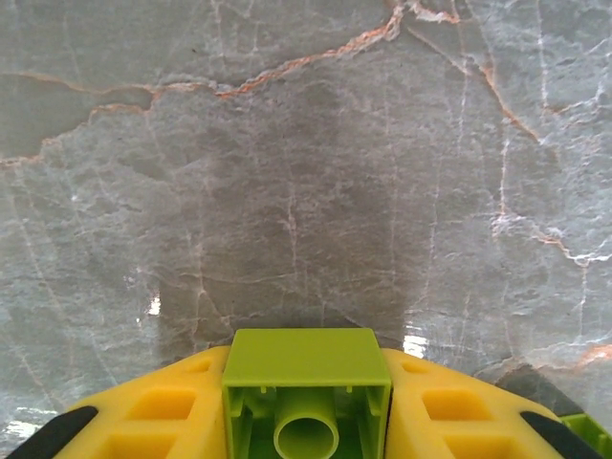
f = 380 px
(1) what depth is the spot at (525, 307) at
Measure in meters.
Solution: 0.097 m
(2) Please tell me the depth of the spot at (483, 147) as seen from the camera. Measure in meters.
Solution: 0.085 m
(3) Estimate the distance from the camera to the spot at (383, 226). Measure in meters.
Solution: 0.088 m
